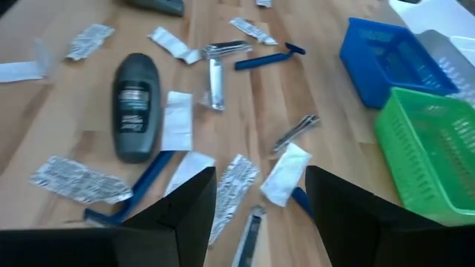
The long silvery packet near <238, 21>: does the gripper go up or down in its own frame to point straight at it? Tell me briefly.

The gripper should go up.

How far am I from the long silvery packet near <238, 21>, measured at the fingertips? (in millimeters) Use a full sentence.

The separation between the fingertips and the long silvery packet near <238, 21> measures 364 millimeters.

